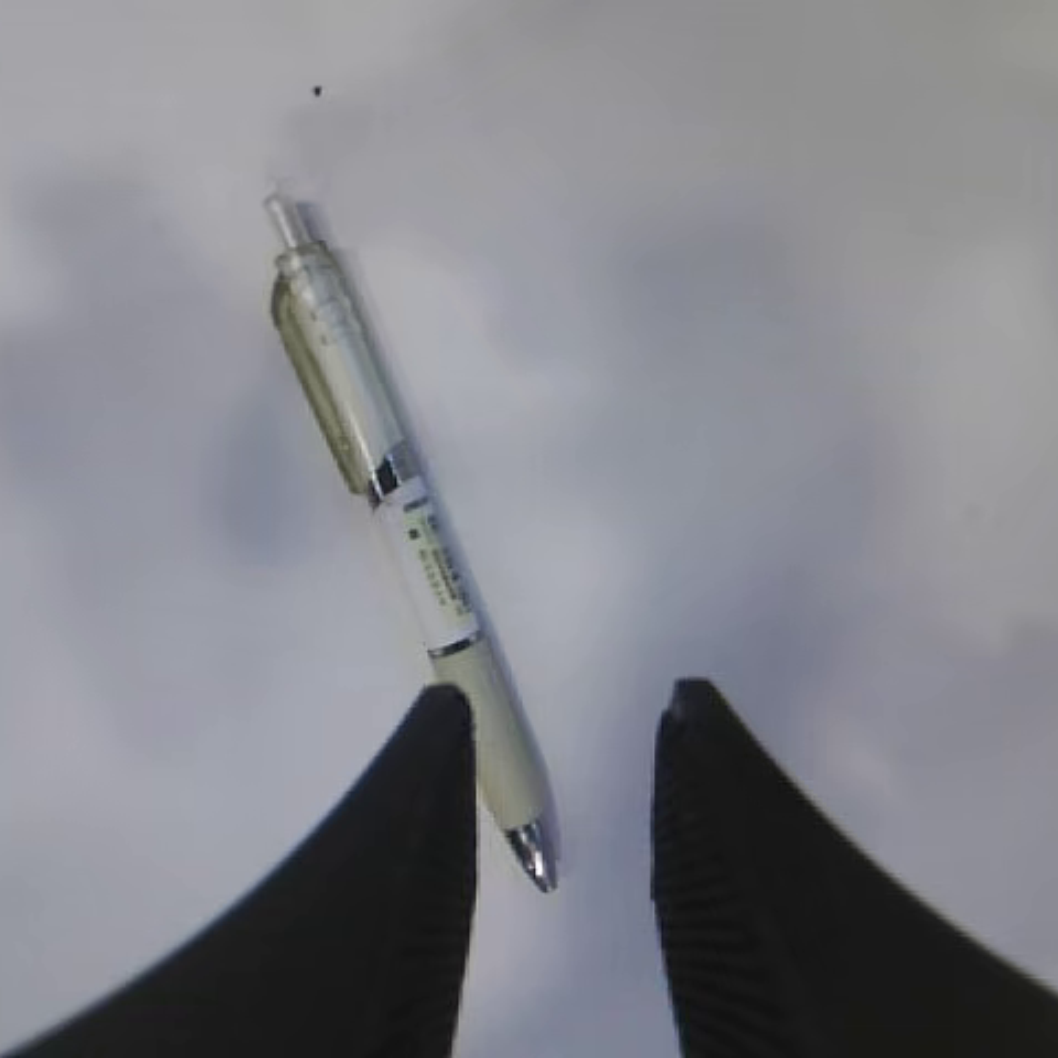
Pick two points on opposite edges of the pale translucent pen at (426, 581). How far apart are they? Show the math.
True size ~ 15.3 cm
Edge pixels: (269, 198), (552, 887)
Size in the image = sqrt((552 - 269)**2 + (887 - 198)**2) = 745 px
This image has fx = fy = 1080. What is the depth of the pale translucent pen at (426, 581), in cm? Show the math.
Depth = focal length * true size / size in the image = 1080 * 15.3 / 745 = 22.2 cm
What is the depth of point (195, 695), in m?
0.227
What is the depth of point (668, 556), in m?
0.222
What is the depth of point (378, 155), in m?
0.217
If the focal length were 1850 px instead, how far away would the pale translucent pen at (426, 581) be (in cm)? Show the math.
Depth = focal length * true size / size in the image = 1850 * 15.3 / 745 = 38.0 cm
